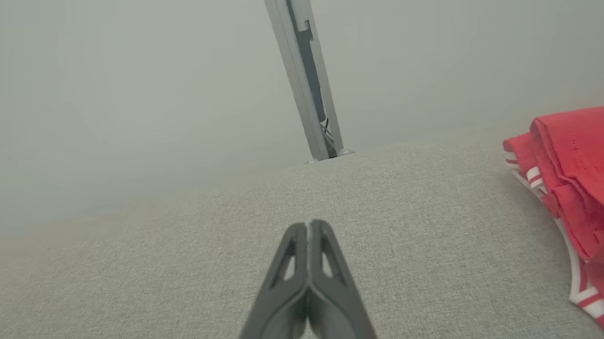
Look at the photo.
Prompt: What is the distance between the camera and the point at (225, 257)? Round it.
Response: It's 32cm away.

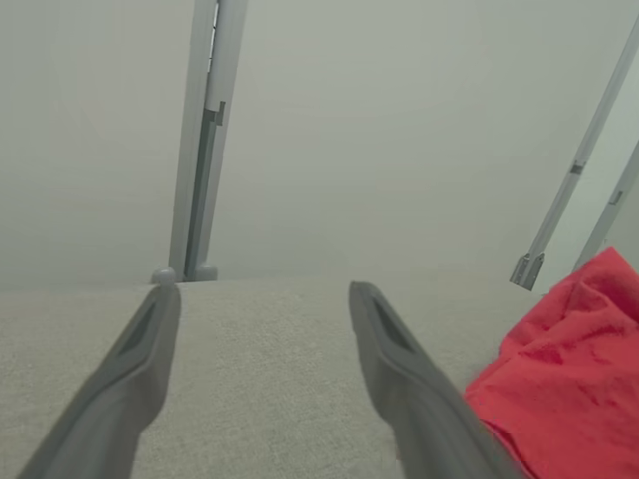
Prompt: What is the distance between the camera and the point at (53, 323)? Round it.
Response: It's 28cm away.

